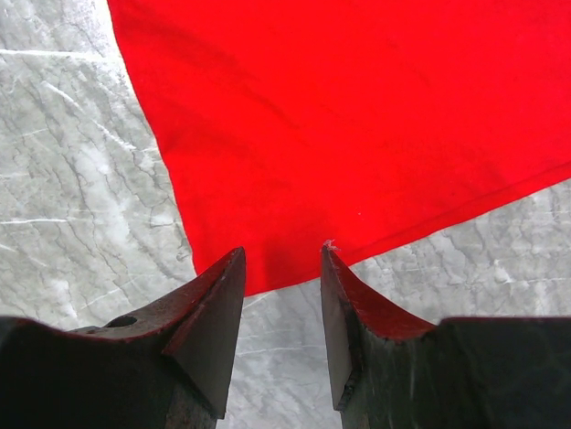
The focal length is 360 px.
Q: Camera-to-spot at pixel 112,194 range?
[A] 0.17 m
[B] 0.09 m
[C] 0.05 m
A: A
Q: Looking at this photo, what's the depth of the spot at pixel 395,63?
[A] 0.30 m
[B] 0.16 m
A: B
Q: Depth of the spot at pixel 293,78 from the viewer?
[A] 0.11 m
[B] 0.16 m
A: B
Q: Find the depth of the spot at pixel 543,281.
[A] 0.40 m
[B] 0.20 m
A: B
Q: How far is the spot at pixel 395,63 away from the spot at pixel 112,194?
[A] 0.05 m
[B] 0.15 m
[C] 0.07 m
[D] 0.10 m
A: B
